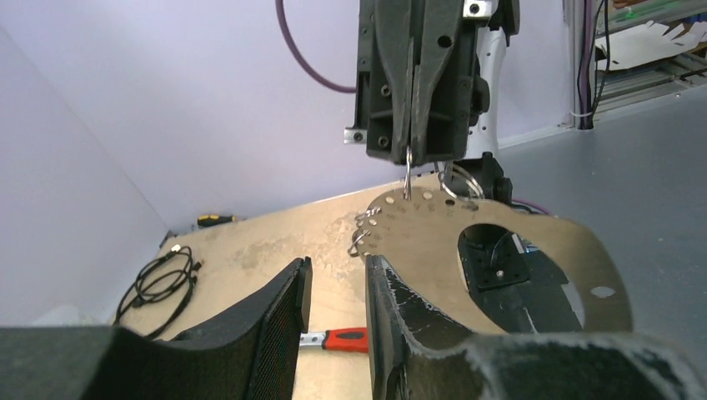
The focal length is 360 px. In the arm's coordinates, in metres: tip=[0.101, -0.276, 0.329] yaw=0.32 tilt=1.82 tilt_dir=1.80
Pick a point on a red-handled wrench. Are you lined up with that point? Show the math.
Red-handled wrench: at (337, 339)
Spot straight below the gripper: below the image
Error right in the image ~ -0.124 m
Error up in the image ~ 0.199 m
Image right, in the arm's axes = (cos(yaw), sin(yaw)) = (cos(0.32), sin(0.32)) = (0.949, 0.315)
Image up, in the arm's axes = (-sin(yaw), cos(yaw)) = (-0.315, 0.949)
Move = error right * image right + error up * image up = -0.124 * (0.949, 0.315) + 0.199 * (-0.315, 0.949) = (-0.180, 0.150) m
Goal = tip + move = (0.101, -0.276) + (-0.180, 0.150) = (-0.079, -0.126) m
Distance to move = sqrt((-0.180)**2 + 0.150**2) = 0.234 m
Lined up (within 0.02 m)? 0.234 >= 0.02, so no
